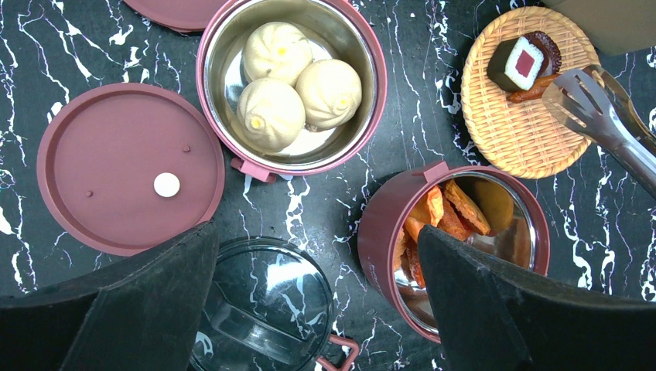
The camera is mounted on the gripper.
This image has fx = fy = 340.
I need to know which of the woven plate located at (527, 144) and the maroon lid located at (185, 15) is closer to the gripper fingertips.
maroon lid
